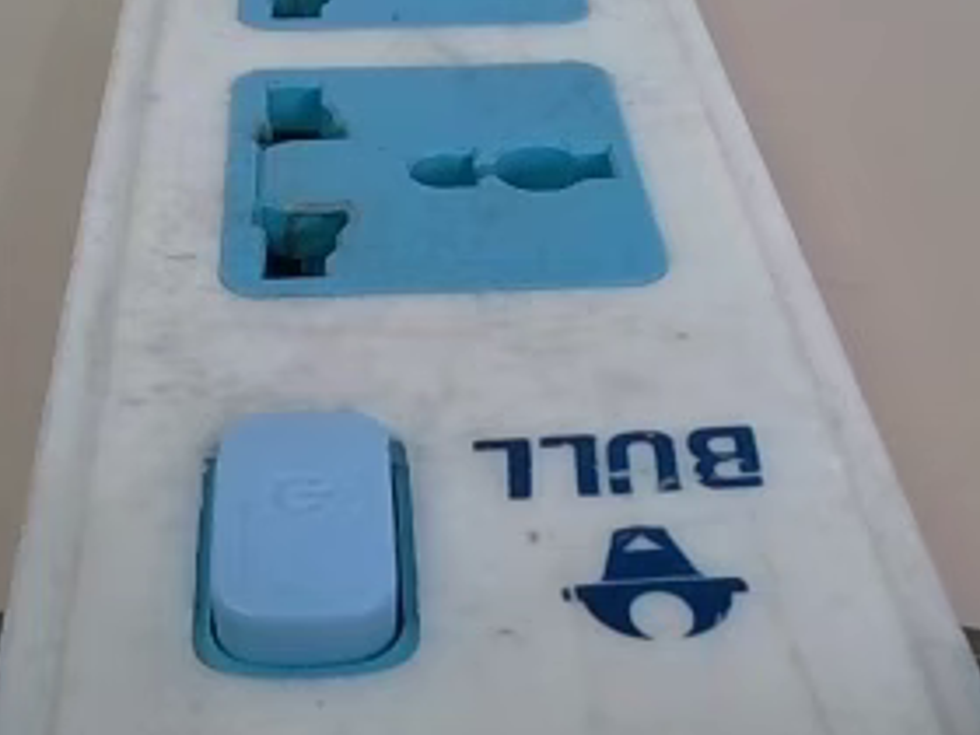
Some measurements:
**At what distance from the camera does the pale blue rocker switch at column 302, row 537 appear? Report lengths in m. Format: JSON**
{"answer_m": 0.078}

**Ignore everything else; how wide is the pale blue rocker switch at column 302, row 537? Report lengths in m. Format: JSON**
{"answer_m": 0.011}

